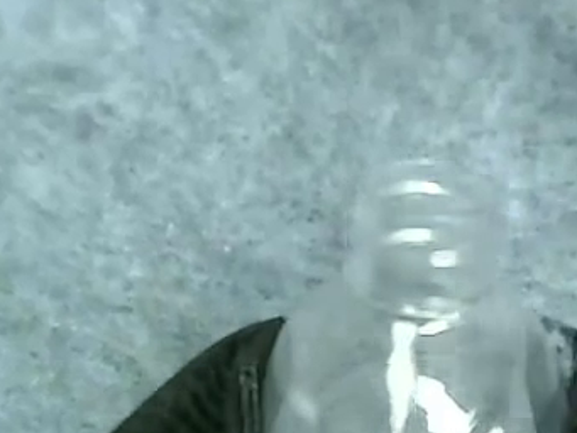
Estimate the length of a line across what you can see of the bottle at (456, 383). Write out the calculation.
True size ≈ 4.4 cm
Endpoints: (266, 383), (564, 383)
Size in the image = 564 − 266 = 298 px
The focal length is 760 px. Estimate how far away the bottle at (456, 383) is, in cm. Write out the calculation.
Depth = focal length × true size ÷ size in the image = 760 × 4.4 ÷ 298 = 11.2 cm
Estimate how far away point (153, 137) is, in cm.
11.8
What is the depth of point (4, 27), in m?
0.111
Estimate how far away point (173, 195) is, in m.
0.122
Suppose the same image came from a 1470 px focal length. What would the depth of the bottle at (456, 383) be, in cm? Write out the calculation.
Depth = focal length × true size ÷ size in the image = 1470 × 4.4 ÷ 298 = 21.7 cm
